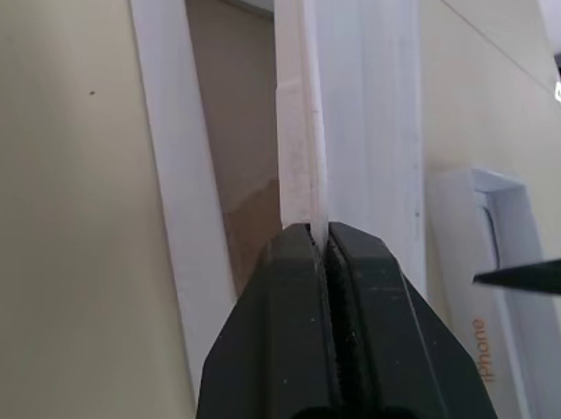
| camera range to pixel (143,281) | 6.0 in |
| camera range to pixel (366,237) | 3.4 in |
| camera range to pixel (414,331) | 2.6 in |
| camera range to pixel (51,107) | 5.6 in |
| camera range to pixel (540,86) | 24.1 in |
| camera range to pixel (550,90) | 25.7 in |
